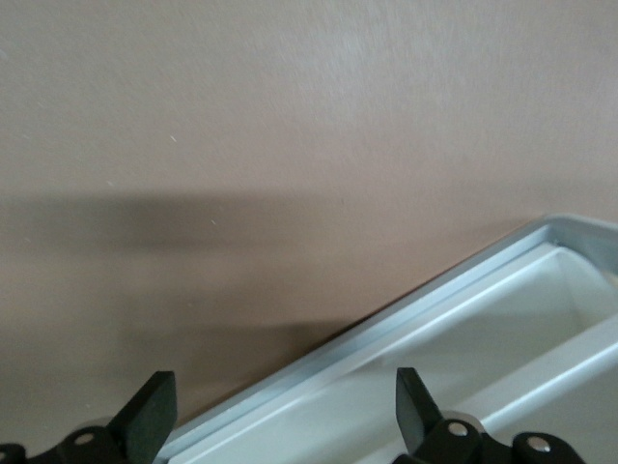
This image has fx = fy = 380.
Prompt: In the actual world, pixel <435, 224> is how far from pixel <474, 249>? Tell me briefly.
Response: 3.0 cm or so.

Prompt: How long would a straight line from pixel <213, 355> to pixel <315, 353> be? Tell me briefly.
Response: They're about 6.0 cm apart.

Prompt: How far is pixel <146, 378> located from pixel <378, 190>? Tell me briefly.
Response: I'd say 17.2 cm.

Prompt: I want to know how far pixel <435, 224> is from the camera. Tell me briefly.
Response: 20.9 cm from the camera.

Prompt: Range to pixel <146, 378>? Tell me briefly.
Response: It's about 21.8 cm away.

